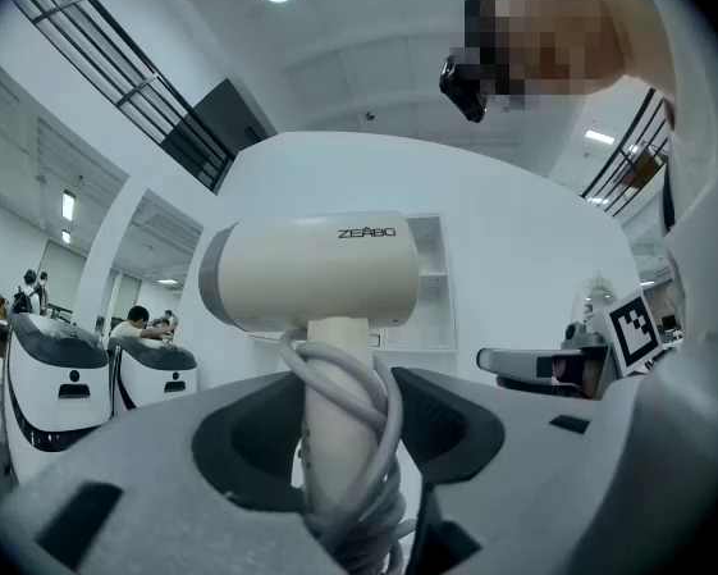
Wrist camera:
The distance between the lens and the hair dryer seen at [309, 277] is 0.10 m.
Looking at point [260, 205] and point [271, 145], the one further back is point [271, 145].
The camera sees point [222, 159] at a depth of 2.05 m.
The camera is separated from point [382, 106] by 3.10 m.
